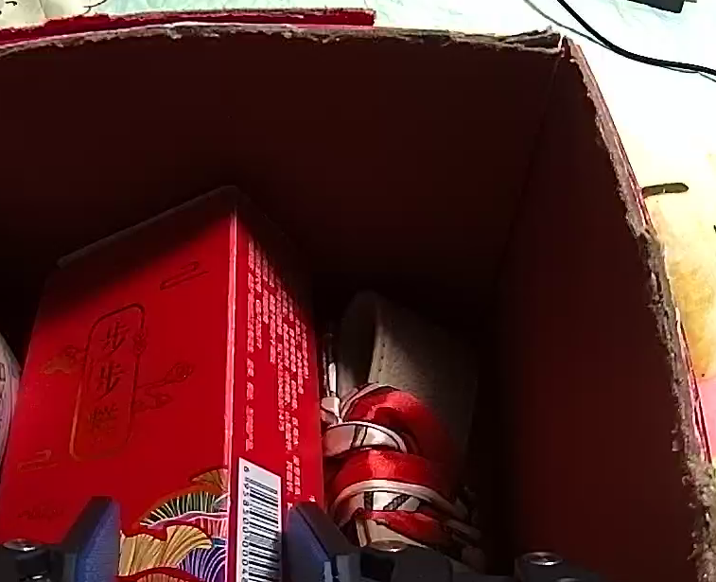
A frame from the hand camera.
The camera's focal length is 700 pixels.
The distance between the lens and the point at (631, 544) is 12.0 cm.
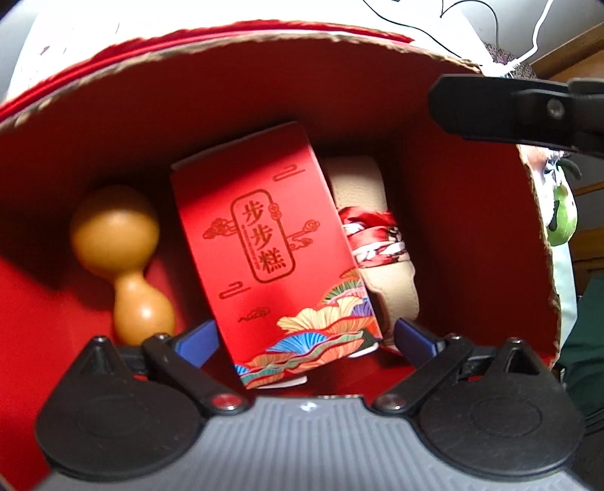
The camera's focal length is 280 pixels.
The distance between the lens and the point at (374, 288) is 17.6 cm.
